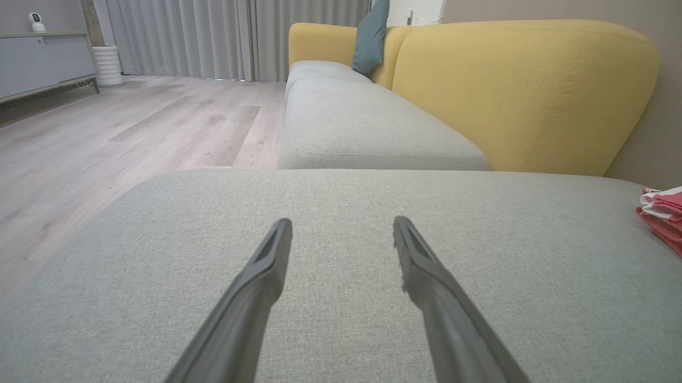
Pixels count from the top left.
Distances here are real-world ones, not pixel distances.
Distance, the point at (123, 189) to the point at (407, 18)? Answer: about 228.0 centimeters
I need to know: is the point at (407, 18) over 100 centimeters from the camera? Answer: yep
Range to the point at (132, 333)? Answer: about 19.1 centimeters
